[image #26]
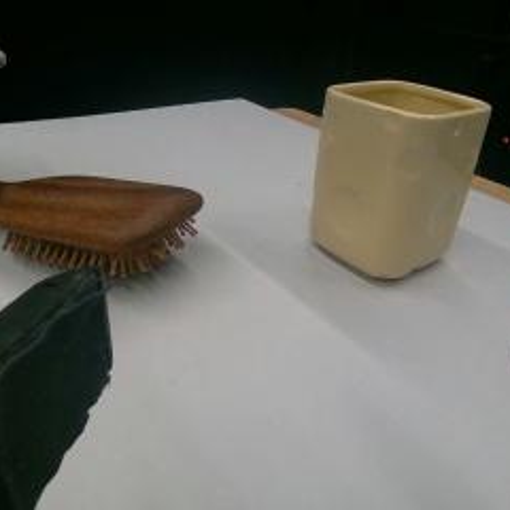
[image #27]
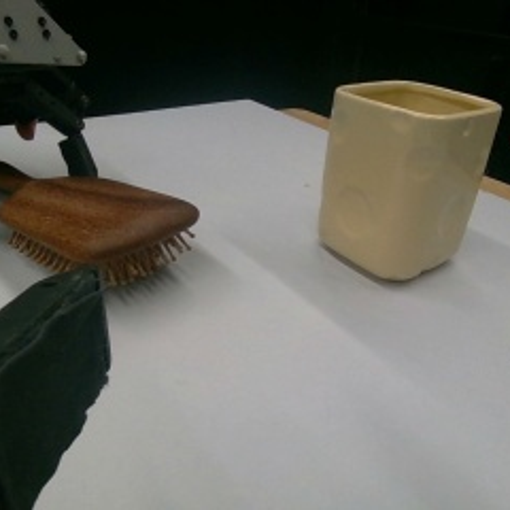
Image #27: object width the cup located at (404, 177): 10 centimetres
